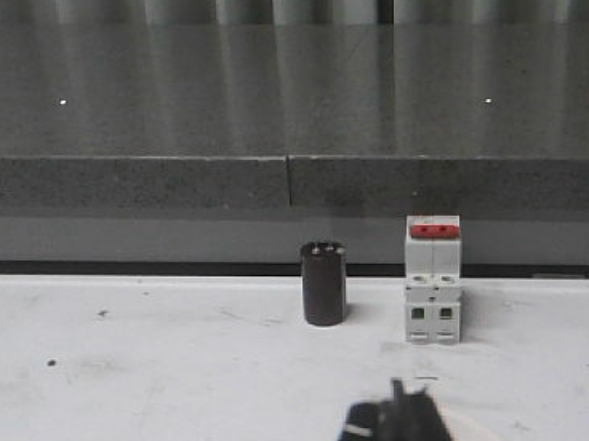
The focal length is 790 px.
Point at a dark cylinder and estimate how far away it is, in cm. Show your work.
Pixel: (324, 258)
Edges: (323, 242), (323, 325)
Size in the image = 325 - 242 = 83 px
Real size ≈ 5.6 cm
Depth = focal length · real size / size in the image = 790 · 5.6 / 83 = 53.3 cm
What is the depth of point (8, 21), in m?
1.196
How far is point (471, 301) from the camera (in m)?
0.559
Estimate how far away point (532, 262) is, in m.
0.596
